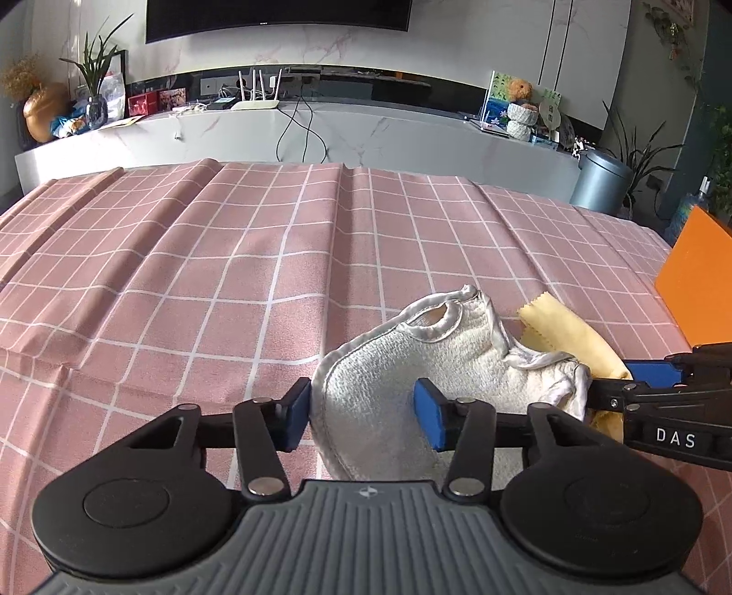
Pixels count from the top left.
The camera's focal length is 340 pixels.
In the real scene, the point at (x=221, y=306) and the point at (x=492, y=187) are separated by thirty-eight centimetres, point to point.
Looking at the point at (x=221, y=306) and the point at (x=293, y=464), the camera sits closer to the point at (x=293, y=464).
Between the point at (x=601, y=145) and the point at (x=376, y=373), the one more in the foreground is the point at (x=376, y=373).
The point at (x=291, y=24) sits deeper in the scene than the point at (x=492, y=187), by sixty-seven centimetres.
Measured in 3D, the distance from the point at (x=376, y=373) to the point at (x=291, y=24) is one hundred sixty-four centimetres.
